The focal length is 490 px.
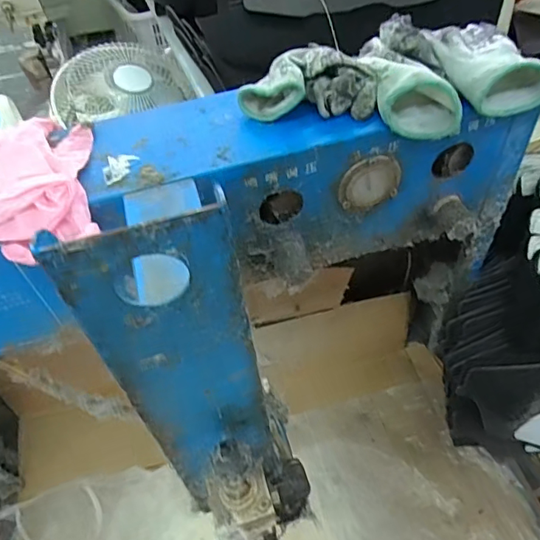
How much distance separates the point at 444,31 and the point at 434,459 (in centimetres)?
52.2

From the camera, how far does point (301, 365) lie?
715 mm

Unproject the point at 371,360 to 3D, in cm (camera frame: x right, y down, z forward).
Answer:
(15.7, 14.1, 75.6)

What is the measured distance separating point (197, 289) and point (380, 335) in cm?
59.8

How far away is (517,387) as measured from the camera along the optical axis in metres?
0.522

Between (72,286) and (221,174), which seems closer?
(72,286)

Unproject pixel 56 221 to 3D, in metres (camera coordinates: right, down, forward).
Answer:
(-0.152, -0.035, 0.348)

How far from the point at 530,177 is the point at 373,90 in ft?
1.107

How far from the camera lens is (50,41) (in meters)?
0.872

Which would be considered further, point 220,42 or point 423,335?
point 423,335

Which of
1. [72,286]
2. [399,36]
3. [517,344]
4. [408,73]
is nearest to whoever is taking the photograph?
[72,286]

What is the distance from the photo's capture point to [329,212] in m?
0.445

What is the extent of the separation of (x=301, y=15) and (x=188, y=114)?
29.9 cm

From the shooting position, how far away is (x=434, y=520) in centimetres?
60.3

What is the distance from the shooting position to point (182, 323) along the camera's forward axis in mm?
184

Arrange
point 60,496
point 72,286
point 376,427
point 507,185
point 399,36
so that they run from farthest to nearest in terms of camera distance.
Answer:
point 376,427
point 60,496
point 507,185
point 399,36
point 72,286

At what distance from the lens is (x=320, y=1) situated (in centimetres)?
64.0

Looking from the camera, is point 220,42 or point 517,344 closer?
point 517,344

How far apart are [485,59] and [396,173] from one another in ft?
0.376

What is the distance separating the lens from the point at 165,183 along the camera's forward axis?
37.1 centimetres

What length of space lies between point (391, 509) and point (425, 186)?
413 millimetres

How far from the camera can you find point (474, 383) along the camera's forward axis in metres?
0.518

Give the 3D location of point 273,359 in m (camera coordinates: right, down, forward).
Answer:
(0.006, 0.127, 0.694)
